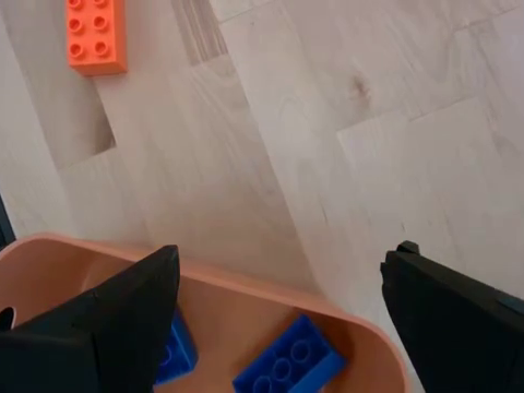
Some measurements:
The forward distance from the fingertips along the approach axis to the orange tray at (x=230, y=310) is 10 cm.
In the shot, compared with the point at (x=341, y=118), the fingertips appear lower.
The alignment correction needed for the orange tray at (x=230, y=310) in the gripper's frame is 2 cm left and 10 cm down.
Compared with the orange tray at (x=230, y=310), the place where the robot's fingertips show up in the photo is higher.
